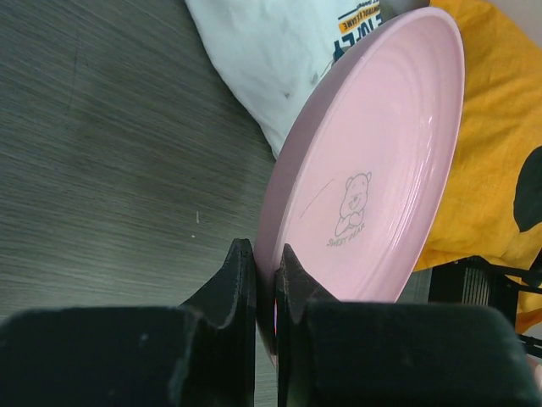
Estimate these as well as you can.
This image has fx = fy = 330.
The camera sees the spot at pixel 407,186 at a depth of 24 cm.
A straight line from the spot at pixel 356,130 to the spot at pixel 179,231 would be 19 cm long.
As for the spot at pixel 356,130 and the spot at pixel 114,165, the farther away is the spot at pixel 114,165.
The Euclidean distance from the spot at pixel 114,165 to the spot at pixel 528,105 measures 53 cm.
